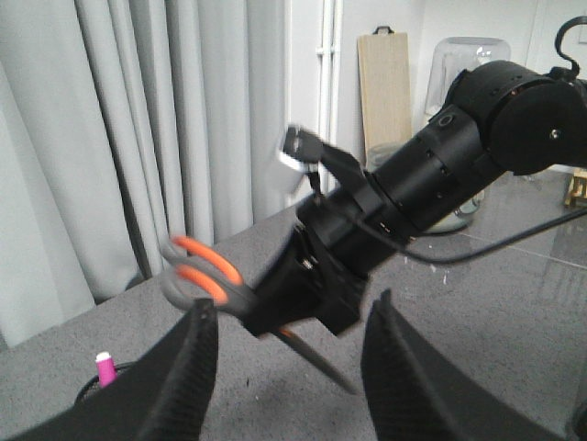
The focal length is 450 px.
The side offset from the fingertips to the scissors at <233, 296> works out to 1.5 inches to the left.
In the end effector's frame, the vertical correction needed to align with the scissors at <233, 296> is 3.8 inches down.
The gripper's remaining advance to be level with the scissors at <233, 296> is 6.6 inches.
